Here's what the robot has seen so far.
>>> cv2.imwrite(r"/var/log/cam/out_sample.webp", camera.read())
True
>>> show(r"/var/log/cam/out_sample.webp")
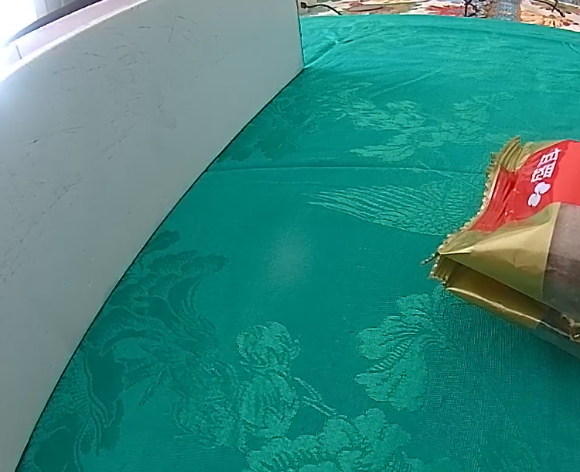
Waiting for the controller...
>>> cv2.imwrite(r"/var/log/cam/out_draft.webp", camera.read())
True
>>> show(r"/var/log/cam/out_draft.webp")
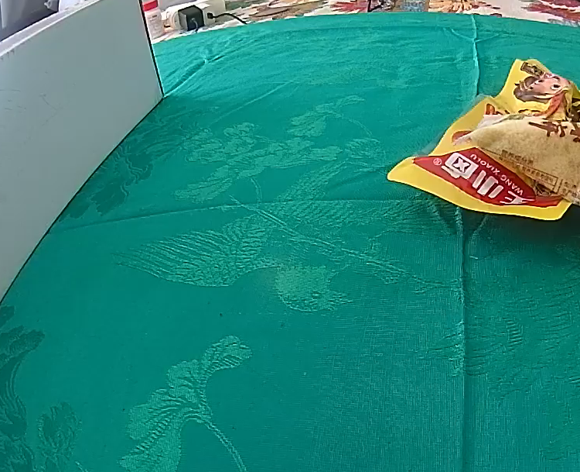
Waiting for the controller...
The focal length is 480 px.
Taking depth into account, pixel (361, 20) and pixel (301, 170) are 12 inches apart.
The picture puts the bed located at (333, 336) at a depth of 6 inches.
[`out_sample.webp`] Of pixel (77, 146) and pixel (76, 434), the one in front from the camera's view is pixel (76, 434).
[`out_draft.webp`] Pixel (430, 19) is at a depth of 17 inches.
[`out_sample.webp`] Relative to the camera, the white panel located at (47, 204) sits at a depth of 6 inches.
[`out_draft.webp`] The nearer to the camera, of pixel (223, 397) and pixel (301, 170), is pixel (223, 397).
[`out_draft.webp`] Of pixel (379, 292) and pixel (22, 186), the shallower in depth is pixel (379, 292).
